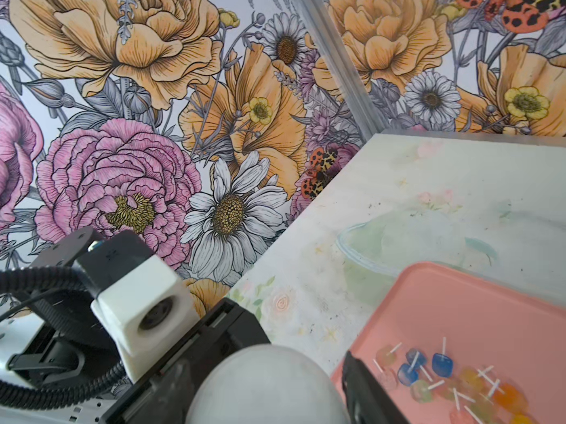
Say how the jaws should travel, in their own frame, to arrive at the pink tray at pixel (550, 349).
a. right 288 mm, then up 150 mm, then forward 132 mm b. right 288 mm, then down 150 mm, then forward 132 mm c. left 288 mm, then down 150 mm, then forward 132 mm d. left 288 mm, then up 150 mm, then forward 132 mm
b. right 288 mm, then down 150 mm, then forward 132 mm
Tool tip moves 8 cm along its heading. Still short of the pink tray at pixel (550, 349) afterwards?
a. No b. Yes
b. Yes
